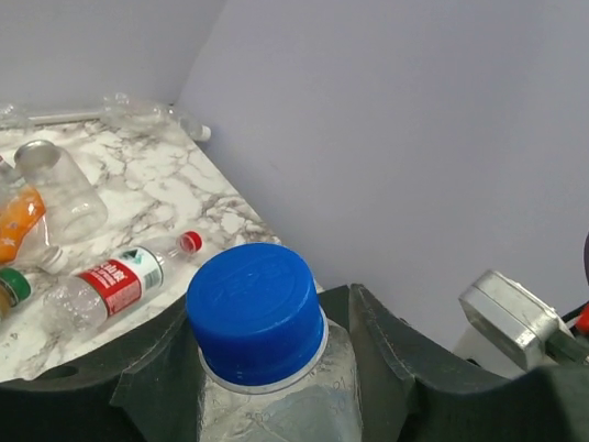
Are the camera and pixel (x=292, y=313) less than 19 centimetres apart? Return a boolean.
True
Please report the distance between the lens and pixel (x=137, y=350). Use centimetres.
8.7 centimetres.
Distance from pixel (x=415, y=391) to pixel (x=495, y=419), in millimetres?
19 millimetres.
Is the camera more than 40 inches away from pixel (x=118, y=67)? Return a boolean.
False
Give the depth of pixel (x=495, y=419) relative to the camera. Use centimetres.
4.3 centimetres.
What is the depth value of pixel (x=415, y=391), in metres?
0.061 metres.
